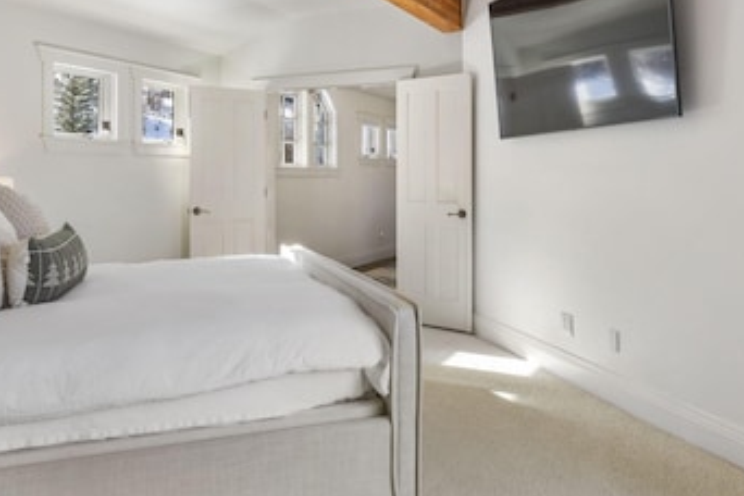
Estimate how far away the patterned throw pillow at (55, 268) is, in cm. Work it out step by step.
Opposite edges: (63, 224), (62, 297)
Actual size ≈ 26.3 cm
Size in pixels = sqrt((63 - 62)^2 + (297 - 224)^2) = 73 px
Focal length ≈ 600 px
Distance from the camera = focal length * actual size / size in pixels = 600 * 26.3 / 73 = 216.2 cm
